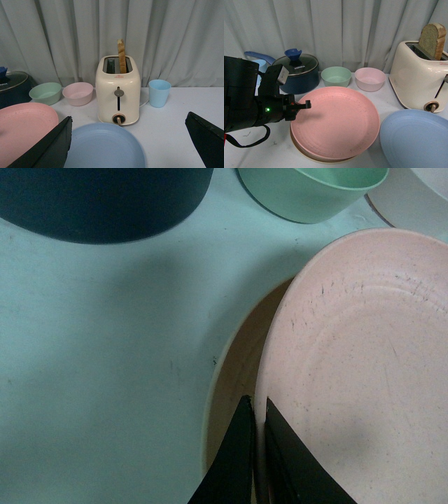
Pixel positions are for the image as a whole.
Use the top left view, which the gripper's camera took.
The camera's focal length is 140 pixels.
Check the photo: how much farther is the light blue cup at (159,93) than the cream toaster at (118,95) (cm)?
12
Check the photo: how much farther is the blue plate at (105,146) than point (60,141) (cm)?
28
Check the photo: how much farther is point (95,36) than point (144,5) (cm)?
7
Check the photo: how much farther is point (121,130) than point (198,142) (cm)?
30
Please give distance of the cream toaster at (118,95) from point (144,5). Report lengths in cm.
30
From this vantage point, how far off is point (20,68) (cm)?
59
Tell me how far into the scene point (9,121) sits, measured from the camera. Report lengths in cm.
45
